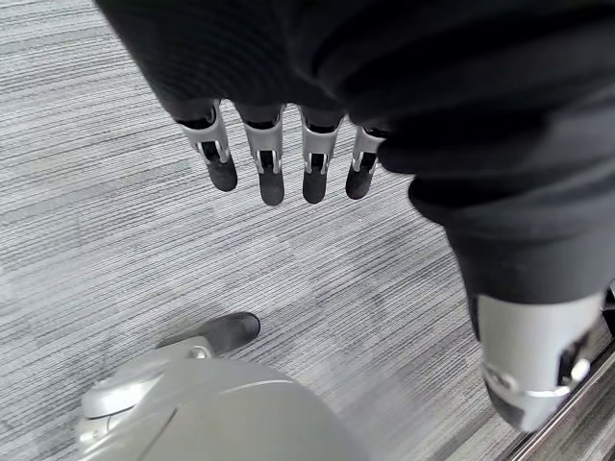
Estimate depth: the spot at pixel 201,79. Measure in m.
0.075 meters

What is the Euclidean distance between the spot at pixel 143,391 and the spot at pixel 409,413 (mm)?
525 millimeters

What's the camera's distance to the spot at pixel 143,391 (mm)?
238 millimeters

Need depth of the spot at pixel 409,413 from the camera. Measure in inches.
23.4 inches

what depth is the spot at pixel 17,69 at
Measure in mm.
494 millimeters

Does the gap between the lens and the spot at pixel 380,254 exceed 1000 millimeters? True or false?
False

